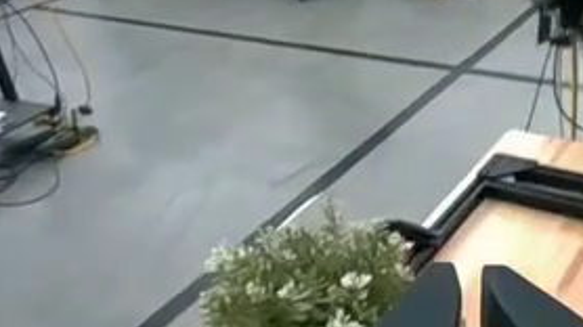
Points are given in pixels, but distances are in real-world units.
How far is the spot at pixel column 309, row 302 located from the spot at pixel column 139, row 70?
Close to 3.71 m.
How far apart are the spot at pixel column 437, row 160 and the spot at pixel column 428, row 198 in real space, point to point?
Roughly 0.27 m in a straight line.
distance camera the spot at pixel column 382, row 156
Roughly 2.73 m.
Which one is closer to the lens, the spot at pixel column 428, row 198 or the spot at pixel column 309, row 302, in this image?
Closer: the spot at pixel column 309, row 302
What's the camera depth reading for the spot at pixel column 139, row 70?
Maybe 3.97 m.
